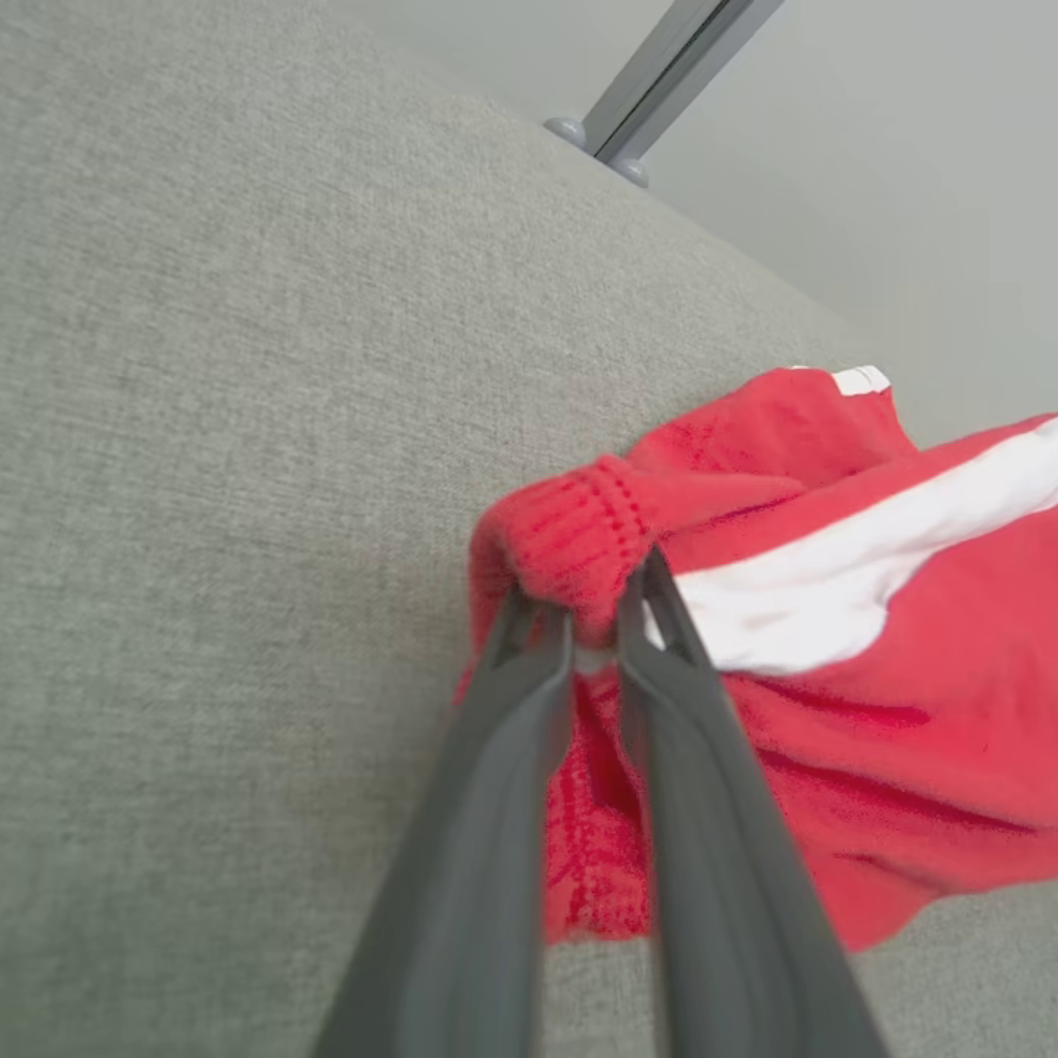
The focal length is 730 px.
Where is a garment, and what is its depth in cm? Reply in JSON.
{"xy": [942, 592], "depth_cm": 17.9}
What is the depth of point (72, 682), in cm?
11.1
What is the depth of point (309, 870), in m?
0.120
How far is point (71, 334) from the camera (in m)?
0.134
